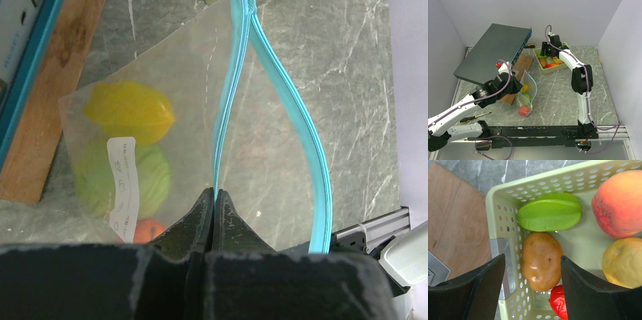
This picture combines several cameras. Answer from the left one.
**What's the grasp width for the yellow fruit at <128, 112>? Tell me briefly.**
Side to side, the width of the yellow fruit at <128, 112> is about 7.2 centimetres.

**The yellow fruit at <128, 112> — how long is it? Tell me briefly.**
The real-world length of the yellow fruit at <128, 112> comes to approximately 10.3 centimetres.

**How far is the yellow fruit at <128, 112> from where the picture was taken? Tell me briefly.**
The z-distance from the camera to the yellow fruit at <128, 112> is 35.8 centimetres.

